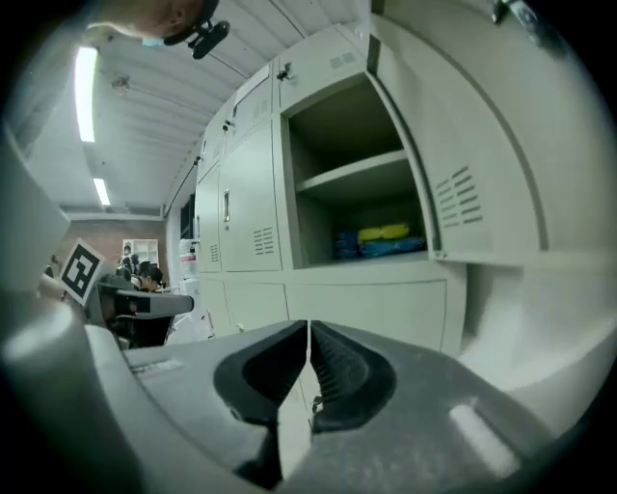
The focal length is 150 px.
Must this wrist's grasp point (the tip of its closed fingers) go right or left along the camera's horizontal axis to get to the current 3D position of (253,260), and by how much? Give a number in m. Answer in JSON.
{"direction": "left", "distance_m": 0.138}

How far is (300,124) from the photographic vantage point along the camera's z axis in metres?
0.356

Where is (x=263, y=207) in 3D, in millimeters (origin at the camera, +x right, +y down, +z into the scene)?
(-109, -100, 338)

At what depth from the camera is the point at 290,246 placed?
11.68 inches

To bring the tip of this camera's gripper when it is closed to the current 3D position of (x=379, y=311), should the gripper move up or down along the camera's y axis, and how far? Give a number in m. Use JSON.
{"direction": "down", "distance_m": 0.046}

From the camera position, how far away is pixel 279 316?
1.053 ft

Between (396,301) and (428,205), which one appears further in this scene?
(396,301)

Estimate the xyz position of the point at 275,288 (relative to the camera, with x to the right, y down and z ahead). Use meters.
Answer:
(-0.077, 0.090, 0.324)

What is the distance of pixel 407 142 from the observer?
171mm

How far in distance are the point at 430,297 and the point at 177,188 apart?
3955mm

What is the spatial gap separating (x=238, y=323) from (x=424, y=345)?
1.639ft

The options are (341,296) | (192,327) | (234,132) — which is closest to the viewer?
(341,296)

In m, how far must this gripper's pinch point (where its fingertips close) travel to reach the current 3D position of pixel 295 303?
0.200

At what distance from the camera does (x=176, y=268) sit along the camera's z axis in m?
2.963

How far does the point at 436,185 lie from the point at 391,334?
234 millimetres

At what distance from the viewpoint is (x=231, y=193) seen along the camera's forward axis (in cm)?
41.9

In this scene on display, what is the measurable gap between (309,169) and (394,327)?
1.476ft

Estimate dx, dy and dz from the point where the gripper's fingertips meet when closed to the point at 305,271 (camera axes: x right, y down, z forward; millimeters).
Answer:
(0, -9, 173)

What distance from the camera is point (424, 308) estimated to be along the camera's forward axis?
0.561ft

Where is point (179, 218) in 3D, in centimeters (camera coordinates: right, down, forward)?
(-344.9, -81.3, 309.6)

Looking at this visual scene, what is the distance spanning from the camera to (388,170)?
272mm

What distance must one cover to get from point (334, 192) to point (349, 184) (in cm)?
5.8

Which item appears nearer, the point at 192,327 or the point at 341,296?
the point at 341,296

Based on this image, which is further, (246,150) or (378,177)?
(246,150)

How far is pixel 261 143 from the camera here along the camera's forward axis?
13.53 inches

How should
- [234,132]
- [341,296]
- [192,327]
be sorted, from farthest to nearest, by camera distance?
[192,327]
[234,132]
[341,296]

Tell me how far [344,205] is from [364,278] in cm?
40.6
